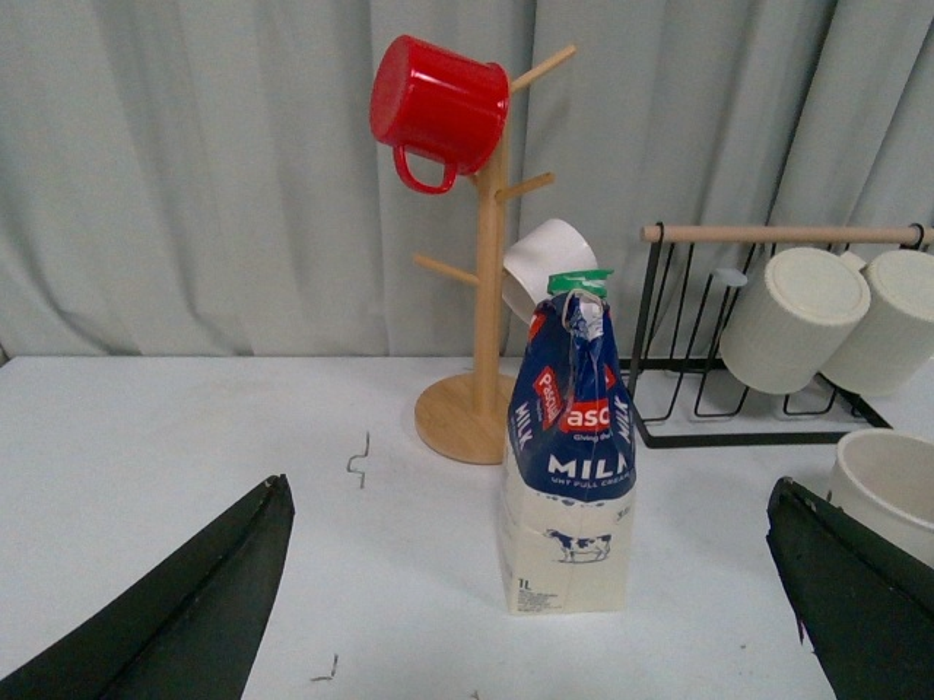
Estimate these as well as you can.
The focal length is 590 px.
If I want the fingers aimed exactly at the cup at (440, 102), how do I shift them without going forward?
2.5 centimetres left, 2.7 centimetres up.
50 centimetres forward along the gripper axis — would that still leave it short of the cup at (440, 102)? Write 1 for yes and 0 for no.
0
